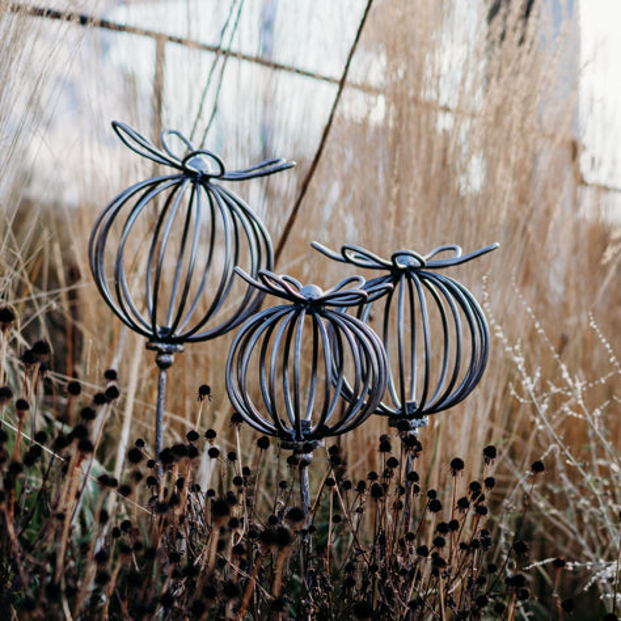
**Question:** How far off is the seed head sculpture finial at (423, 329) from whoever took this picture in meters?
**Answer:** 0.859 metres

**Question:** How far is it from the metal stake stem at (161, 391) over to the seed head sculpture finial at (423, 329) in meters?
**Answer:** 0.215 metres

